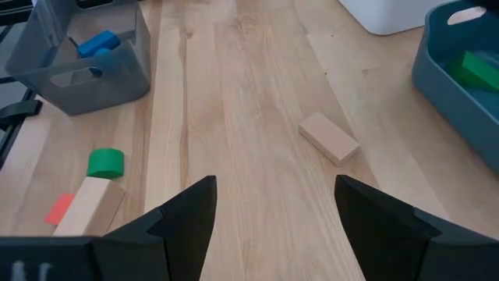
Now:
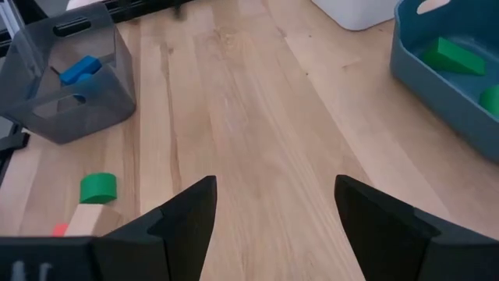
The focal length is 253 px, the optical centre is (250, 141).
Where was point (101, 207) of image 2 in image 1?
[108, 182]
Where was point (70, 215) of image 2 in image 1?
[77, 186]
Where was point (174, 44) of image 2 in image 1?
[193, 28]
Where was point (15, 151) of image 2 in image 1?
[26, 118]
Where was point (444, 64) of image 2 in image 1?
[468, 79]
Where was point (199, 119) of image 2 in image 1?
[212, 106]
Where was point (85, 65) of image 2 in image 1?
[103, 40]
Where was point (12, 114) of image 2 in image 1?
[28, 79]
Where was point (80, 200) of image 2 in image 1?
[88, 173]
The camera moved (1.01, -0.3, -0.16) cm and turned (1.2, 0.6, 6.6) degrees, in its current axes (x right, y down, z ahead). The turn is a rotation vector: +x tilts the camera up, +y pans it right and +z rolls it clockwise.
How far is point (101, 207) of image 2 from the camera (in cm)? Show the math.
Same point in image 1: (108, 182)
Lens distortion: small
Without the rotation = (108, 182) rotated by (-1.2, -0.6, -6.6) degrees = (110, 204)
Disparity in x = 110 − 101 = 9 px, too small to triangulate
Depth by eye ≈ 24.3 cm
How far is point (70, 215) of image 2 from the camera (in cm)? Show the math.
Same point in image 1: (77, 186)
Lens distortion: small
Without the rotation = (77, 186) rotated by (-1.2, -0.6, -6.6) degrees = (79, 212)
Disparity in x = 79 − 70 = 9 px, too small to triangulate
Depth by eye ≈ 27.8 cm
